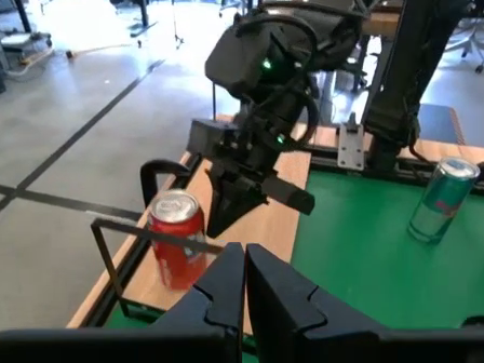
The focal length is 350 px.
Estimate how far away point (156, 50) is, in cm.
415.7
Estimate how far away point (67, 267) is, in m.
1.616
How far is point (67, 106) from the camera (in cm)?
302.4
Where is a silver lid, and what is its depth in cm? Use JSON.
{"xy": [175, 205], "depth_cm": 39.8}
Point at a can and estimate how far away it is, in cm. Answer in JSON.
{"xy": [456, 173], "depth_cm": 49.4}
